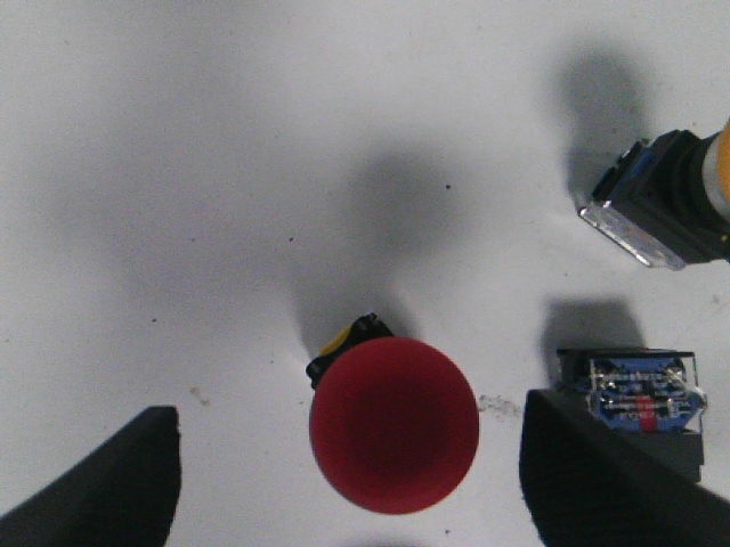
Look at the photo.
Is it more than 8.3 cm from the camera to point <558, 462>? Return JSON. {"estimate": true}
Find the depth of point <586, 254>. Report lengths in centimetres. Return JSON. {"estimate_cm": 20.8}
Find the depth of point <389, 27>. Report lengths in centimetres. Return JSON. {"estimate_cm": 20.8}
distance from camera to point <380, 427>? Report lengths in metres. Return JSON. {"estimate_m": 0.127}
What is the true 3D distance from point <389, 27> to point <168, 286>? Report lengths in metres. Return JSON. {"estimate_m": 0.124}
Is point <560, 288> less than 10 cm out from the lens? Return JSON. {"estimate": false}
